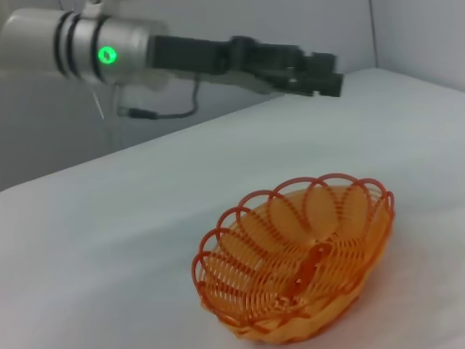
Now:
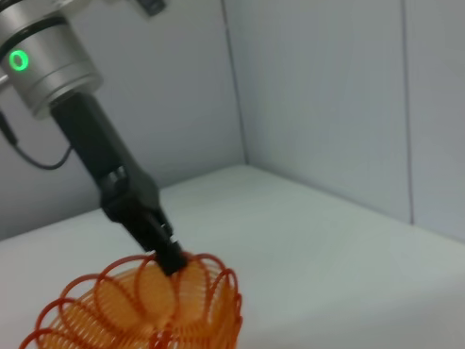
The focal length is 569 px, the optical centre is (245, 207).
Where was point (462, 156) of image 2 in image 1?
out of view
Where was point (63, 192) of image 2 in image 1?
[194, 99]
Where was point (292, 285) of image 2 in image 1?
[439, 189]
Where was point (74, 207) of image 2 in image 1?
[204, 115]
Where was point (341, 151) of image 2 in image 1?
out of view
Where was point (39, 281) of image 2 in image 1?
[178, 182]
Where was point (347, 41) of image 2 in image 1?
out of view
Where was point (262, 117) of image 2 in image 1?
[400, 15]
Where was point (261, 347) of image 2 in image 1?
[409, 247]
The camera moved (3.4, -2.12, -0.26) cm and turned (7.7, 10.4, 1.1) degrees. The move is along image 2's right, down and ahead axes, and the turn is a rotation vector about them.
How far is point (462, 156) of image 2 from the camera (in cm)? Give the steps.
In image 1: out of view, so can't triangulate
Estimated depth ≈ 53.2 cm
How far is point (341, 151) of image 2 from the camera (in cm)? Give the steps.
In image 1: out of view, so can't triangulate
Estimated depth ≈ 69.4 cm
